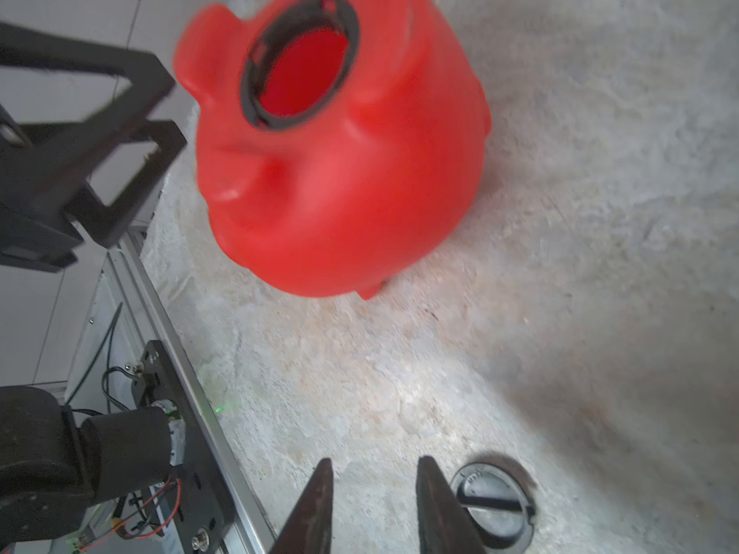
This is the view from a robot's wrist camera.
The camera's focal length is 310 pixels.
Let me know the depth of pixel (264, 88).
Answer: approx. 4.3 inches
Let me know the depth of the round black plug @ (495, 503).
Answer: approx. 5.3 inches
Let me know the depth of pixel (348, 257).
Answer: approx. 4.2 inches
